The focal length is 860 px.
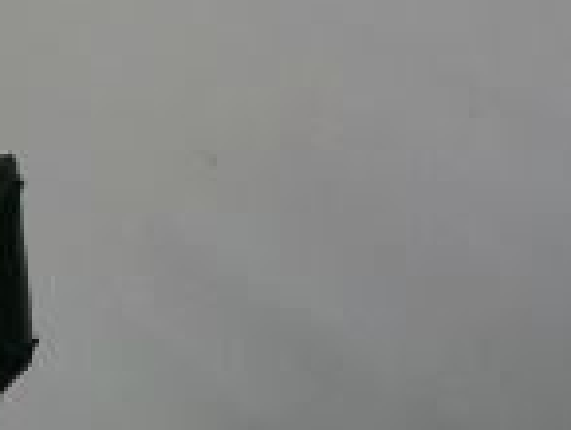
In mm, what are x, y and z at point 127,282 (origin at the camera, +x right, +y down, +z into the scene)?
(-34, 14, 192)

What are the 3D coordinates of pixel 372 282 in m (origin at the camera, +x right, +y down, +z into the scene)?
(0.019, 0.014, 0.182)

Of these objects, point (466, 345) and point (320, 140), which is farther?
point (320, 140)

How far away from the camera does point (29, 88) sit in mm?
233

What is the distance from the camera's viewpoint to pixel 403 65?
0.719 ft

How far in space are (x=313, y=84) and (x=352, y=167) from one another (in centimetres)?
3.0

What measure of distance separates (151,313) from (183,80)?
0.069m

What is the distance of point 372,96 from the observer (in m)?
0.214

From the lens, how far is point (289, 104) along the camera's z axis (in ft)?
0.711

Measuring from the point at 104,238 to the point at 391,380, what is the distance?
74 mm

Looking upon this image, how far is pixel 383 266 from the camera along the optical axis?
0.184 meters

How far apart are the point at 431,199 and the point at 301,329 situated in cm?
4.2

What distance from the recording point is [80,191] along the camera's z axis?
0.209 m

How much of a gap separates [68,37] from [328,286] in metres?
0.113

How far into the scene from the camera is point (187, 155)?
21.1cm

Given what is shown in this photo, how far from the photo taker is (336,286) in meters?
0.183

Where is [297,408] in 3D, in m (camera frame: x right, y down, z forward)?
(0.003, 0.036, 0.169)

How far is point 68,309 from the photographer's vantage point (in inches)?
7.46

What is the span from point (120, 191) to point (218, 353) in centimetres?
5.1

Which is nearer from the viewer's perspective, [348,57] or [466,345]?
[466,345]
